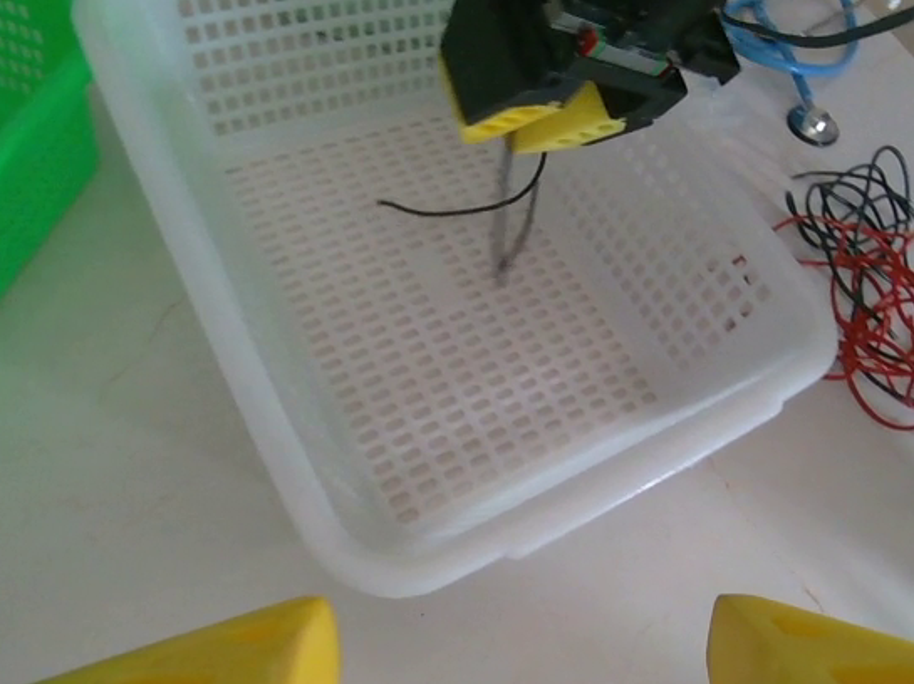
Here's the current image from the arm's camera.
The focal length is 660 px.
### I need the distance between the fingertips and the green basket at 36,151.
12.9 inches in a straight line.

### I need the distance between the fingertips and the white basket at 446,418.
10.7 inches in a straight line.

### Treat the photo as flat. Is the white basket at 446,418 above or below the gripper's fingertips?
The white basket at 446,418 appears above the gripper's fingertips in the photo.

